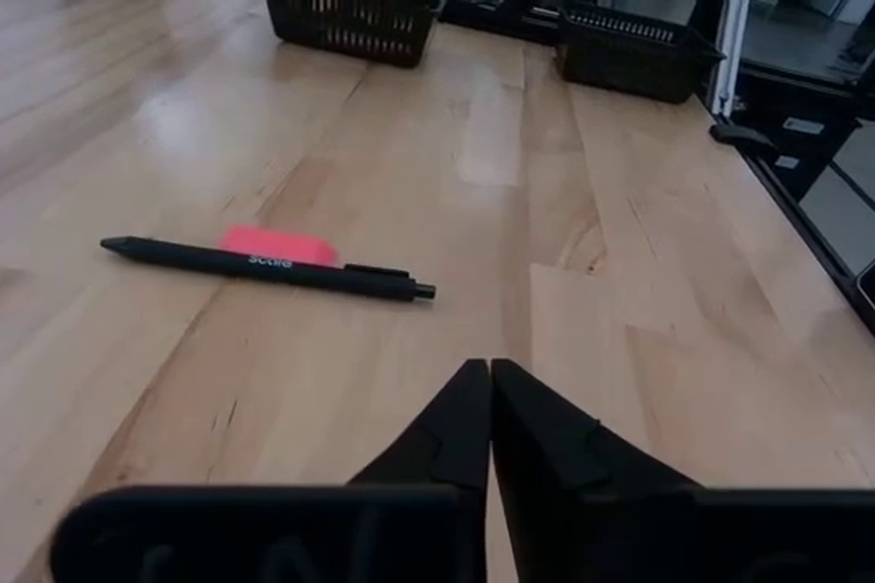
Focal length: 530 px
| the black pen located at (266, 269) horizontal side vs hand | left |
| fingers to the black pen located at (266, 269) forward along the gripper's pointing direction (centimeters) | 12.5 |
